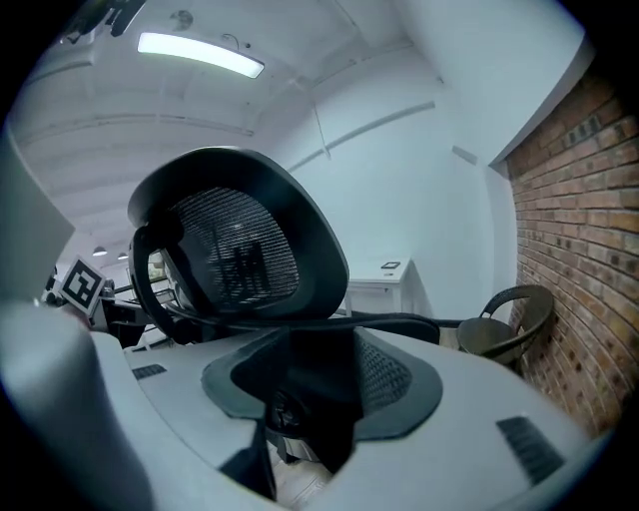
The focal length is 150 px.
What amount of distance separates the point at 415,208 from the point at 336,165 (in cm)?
98.2

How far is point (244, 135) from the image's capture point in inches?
90.41

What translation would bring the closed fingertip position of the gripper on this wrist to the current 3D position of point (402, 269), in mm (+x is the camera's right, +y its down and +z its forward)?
(595, 64, 906)

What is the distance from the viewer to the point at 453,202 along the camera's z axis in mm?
1006

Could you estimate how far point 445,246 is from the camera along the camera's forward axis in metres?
1.13

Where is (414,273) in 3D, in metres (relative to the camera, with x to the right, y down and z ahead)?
(0.927, 0.200, 1.356)

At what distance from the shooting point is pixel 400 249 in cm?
139.3

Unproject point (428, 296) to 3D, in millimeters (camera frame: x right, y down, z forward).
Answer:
(1080, 435, 1305)

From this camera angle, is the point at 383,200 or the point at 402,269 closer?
the point at 402,269

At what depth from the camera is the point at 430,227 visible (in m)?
1.18

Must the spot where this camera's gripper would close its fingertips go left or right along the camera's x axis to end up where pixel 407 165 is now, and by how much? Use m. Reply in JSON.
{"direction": "right", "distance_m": 0.800}

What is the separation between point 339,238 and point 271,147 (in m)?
1.94

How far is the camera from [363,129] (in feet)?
4.20

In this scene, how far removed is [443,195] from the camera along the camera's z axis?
3.425 ft

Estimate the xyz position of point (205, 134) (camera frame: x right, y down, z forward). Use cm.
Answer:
(-234.7, -241.6, 209.5)

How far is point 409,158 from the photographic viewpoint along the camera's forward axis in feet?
3.71

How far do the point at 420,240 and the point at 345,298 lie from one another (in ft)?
3.62

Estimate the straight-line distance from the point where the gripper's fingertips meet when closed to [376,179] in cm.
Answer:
159.7

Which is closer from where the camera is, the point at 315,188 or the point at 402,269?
the point at 402,269

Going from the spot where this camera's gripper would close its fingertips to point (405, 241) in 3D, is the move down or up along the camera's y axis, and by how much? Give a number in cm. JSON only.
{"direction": "up", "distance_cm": 17.7}

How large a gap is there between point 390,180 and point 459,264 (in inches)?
40.09

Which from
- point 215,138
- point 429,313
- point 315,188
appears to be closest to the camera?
point 429,313

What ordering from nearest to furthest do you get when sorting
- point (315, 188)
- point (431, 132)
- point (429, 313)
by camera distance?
point (431, 132) → point (429, 313) → point (315, 188)

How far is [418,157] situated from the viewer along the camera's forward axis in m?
1.08

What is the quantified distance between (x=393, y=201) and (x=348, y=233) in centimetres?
60.0

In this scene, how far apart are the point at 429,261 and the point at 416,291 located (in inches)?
13.49
